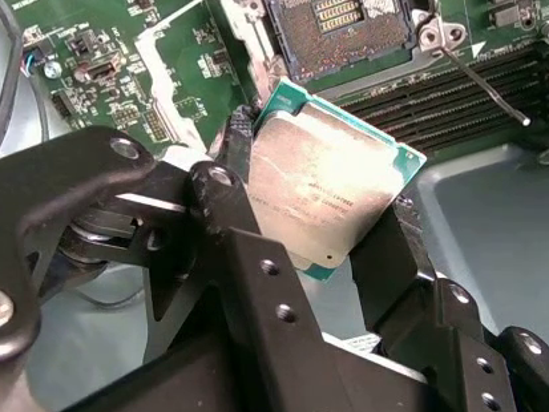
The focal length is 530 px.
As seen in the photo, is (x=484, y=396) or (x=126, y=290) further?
(x=126, y=290)

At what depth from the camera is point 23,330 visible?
0.06 metres

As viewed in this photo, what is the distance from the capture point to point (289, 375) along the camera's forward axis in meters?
0.07

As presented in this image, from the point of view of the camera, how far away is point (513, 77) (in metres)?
0.25

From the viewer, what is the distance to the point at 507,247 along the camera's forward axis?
21.6cm

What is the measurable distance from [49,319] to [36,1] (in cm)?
16.5

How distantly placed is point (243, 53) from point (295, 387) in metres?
0.20

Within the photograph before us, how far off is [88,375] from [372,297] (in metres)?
0.16

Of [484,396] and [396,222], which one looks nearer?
[484,396]

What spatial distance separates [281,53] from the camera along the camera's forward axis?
0.24m

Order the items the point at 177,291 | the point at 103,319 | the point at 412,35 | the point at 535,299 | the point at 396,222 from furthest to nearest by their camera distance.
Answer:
the point at 103,319 > the point at 412,35 > the point at 535,299 > the point at 396,222 > the point at 177,291

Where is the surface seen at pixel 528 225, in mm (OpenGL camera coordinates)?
(108, -8, -223)

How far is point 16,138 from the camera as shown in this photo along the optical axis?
0.931 ft

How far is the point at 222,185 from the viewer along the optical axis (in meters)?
0.12

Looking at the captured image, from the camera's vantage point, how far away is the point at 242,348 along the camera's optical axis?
0.07 metres

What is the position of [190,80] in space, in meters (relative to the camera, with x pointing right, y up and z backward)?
(-0.040, 0.060, -0.252)

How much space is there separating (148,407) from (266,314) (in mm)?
22

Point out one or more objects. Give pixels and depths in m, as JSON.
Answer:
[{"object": "green circuit board", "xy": [81, 16], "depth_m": 0.236}, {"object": "cpu", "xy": [331, 169], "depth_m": 0.147}]
